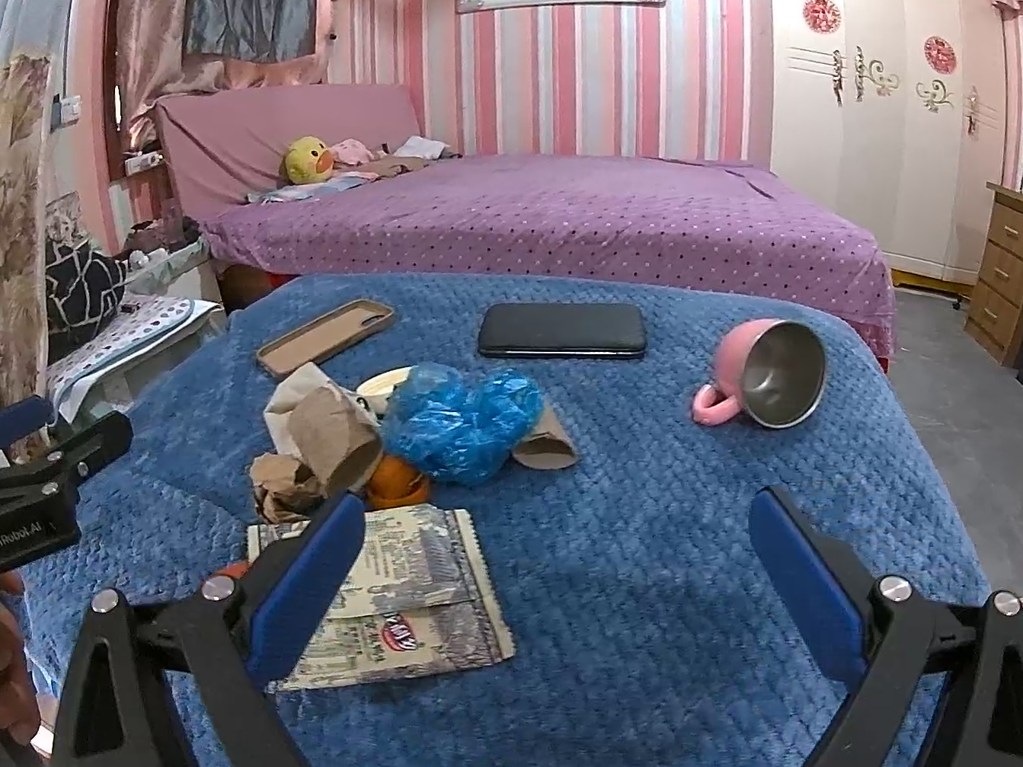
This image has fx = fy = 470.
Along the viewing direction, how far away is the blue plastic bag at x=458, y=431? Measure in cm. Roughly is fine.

Approximately 26cm.

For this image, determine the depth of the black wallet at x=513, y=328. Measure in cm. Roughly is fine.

Approximately 44cm.

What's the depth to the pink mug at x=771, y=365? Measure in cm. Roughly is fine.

34cm.

